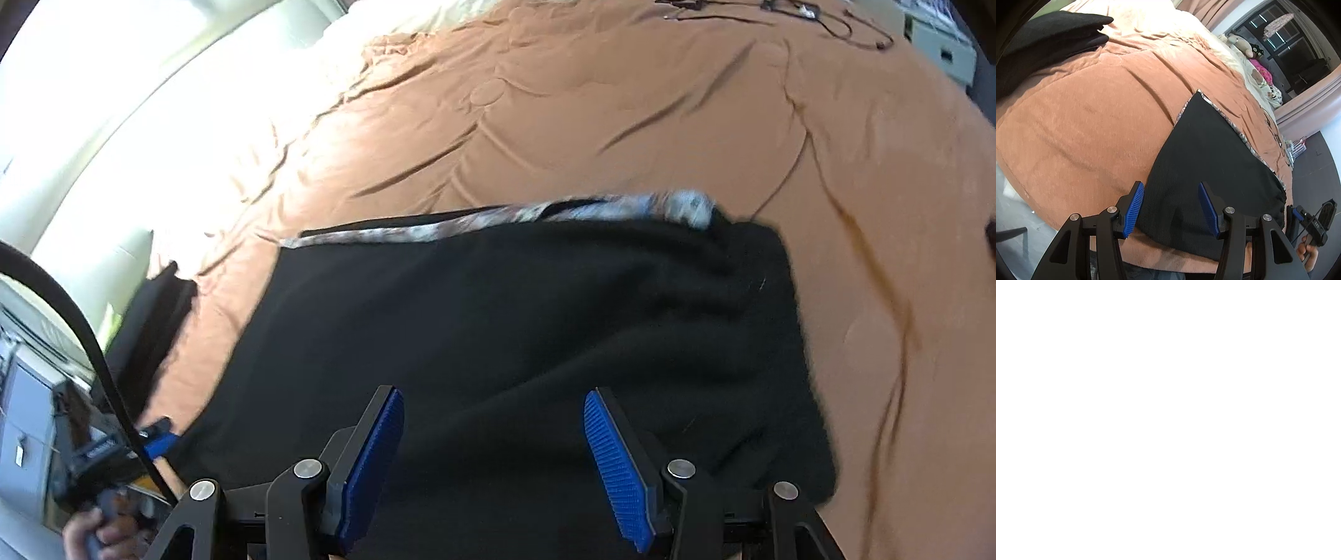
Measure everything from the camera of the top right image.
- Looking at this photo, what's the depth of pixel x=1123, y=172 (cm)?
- 14.4 cm
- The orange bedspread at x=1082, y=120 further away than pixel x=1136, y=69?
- no
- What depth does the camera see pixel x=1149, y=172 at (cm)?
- 15.9 cm
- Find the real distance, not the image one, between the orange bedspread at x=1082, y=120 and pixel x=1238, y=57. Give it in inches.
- 54.6 in
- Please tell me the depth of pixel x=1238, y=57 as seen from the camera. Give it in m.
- 0.922 m
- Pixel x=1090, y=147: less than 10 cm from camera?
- no
